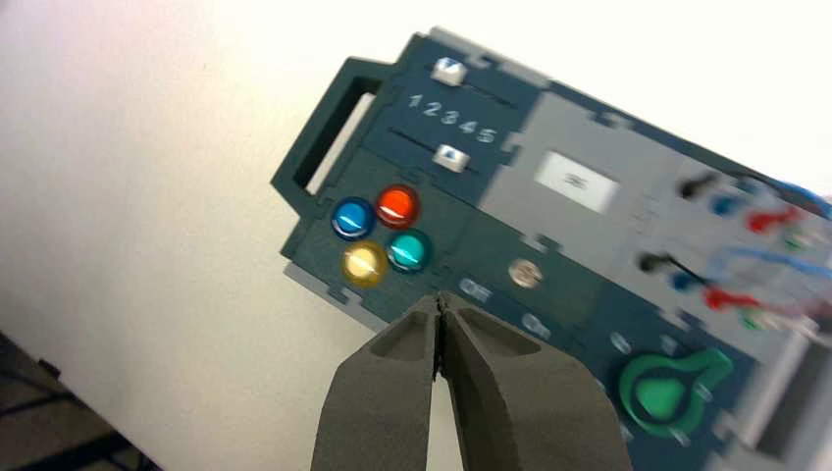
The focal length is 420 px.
40 mm of clearance, enough for the green button @ (408, 251)? Yes or no?

Yes.

